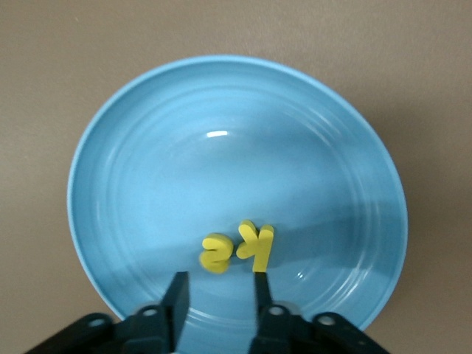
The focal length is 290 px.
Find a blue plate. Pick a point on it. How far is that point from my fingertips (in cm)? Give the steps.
Where the fingertips would meet: pixel (220, 288), depth ≈ 16.4 cm
Blue plate: pixel (222, 147), depth ≈ 17.0 cm
Forward = object depth - fingertip depth = 17.0 - 16.4 = 0.6 cm
Right of the fingertips ≈ 0.1 cm
Down from the fingertips ≈ -8.1 cm
Distance = sqrt(forward^2 + right^2 + down^2) = sqrt(0.6^2 + 0.1^2 + (-8.1)^2) = 8.1 cm
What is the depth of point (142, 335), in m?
0.096
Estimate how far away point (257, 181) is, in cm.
17.2
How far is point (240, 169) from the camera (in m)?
0.171
